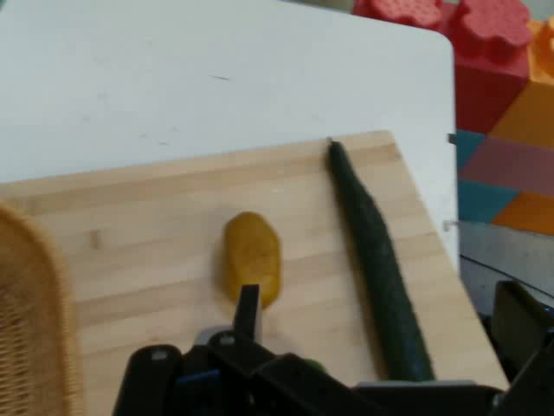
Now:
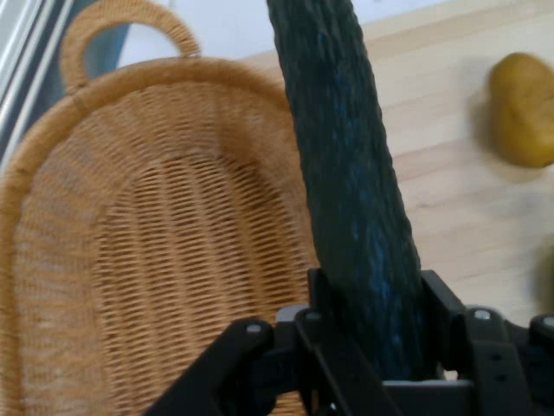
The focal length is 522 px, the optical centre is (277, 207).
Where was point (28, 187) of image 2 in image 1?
out of view
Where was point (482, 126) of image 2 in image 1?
[220, 269]
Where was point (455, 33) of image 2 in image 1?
[213, 184]
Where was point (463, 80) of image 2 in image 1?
[212, 226]
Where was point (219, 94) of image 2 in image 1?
out of view
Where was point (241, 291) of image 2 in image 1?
out of view
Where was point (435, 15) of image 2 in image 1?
[200, 166]
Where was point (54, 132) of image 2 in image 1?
out of view
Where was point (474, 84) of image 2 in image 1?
[221, 231]
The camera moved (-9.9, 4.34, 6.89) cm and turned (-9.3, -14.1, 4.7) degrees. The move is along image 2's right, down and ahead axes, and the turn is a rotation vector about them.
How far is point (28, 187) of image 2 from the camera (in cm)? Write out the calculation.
In image 1: out of view, so can't triangulate
Depth ~ 41.6 cm
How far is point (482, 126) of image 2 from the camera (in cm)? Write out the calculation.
In image 1: (220, 269)
Lens distortion: small
Without the rotation = (220, 269) rotated by (9.3, 14.1, -4.7) degrees = (351, 183)
Shift in x = 351 - 482 = -131 px
Pixels from centre = 351 - 277 = 74 px
Depth = (focal length * move right - pixels from centre * move ahead) / shift = (522 * (-9.9) - 74 * 6.89) / (-131) = (-5167.8 - 509.86) / (-131) = -5677.66 / (-131) = 43.3 cm
